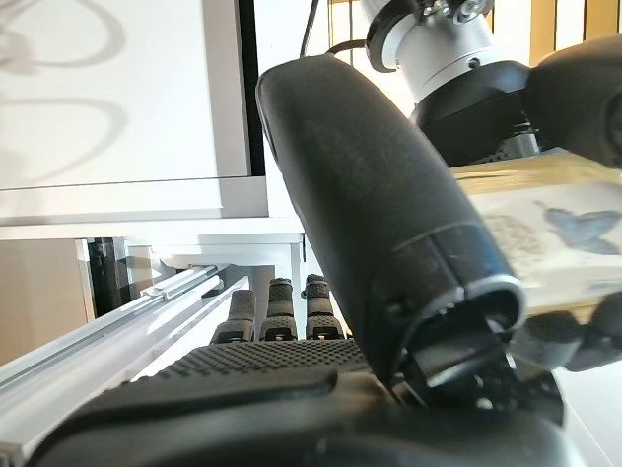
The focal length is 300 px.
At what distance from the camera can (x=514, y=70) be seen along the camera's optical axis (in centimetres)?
14.8

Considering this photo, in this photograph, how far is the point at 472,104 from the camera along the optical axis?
0.155m

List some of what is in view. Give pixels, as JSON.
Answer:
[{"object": "label", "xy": [548, 234]}]

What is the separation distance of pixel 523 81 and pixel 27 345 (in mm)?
854

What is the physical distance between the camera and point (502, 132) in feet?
0.503

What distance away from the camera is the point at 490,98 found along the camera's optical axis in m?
0.152

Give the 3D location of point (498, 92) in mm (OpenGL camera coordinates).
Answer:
(93, 71, -150)

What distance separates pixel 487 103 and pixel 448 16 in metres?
0.048

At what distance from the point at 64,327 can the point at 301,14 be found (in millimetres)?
655

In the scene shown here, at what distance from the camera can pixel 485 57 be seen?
153 millimetres

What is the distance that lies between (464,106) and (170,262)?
0.490 metres

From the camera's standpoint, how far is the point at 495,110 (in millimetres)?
152

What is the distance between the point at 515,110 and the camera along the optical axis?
0.151m

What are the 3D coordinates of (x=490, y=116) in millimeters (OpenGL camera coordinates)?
(91, 59, -153)

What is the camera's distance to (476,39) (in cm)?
15.3
